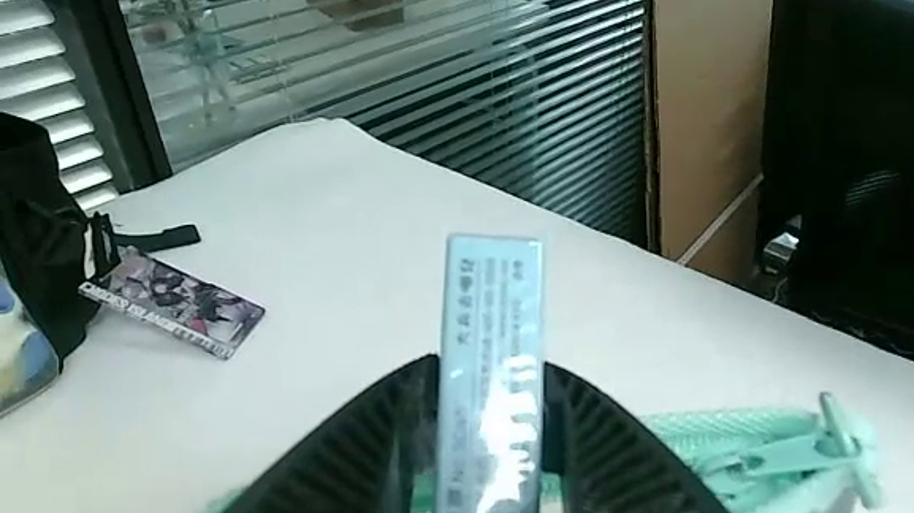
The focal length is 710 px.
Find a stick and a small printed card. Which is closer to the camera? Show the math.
Stick: at (490, 361), depth ≈ 12.6 cm
Small printed card: at (175, 303), depth ≈ 45.2 cm
Compare the depths: 12.6 < 45.2
Answer: stick
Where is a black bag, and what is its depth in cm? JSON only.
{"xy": [34, 260], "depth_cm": 39.8}
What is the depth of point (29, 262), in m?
0.395
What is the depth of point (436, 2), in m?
0.810
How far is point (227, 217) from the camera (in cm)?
56.9
